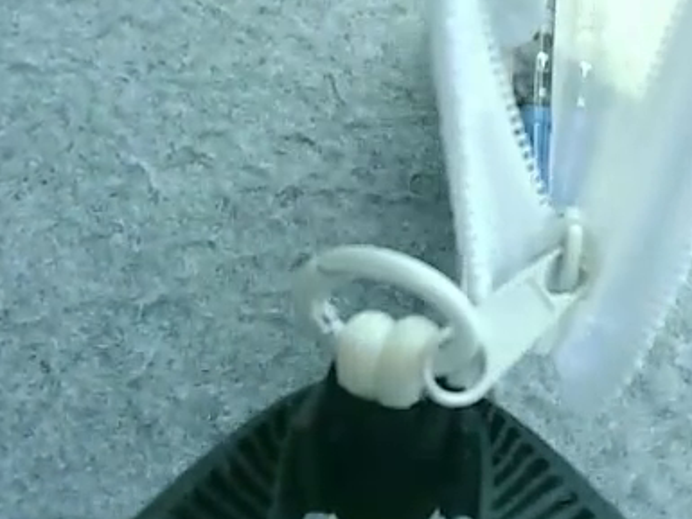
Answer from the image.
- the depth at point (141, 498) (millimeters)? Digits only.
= 241
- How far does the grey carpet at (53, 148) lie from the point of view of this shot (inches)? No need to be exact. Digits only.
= 12
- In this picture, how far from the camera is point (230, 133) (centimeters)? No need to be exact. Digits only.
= 30
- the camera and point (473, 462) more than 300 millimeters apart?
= no
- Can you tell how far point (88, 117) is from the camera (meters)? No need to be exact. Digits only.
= 0.30
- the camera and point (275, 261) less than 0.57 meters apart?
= yes
